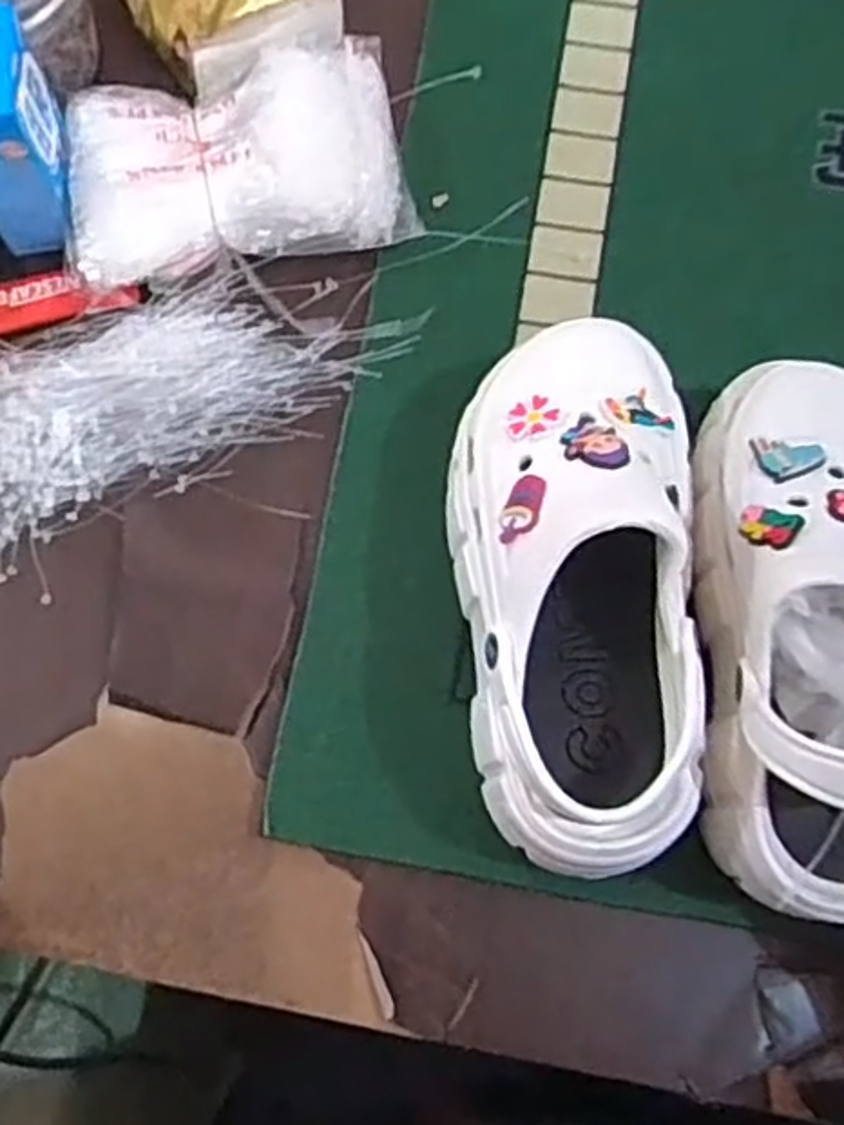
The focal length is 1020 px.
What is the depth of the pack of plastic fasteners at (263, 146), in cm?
55.8
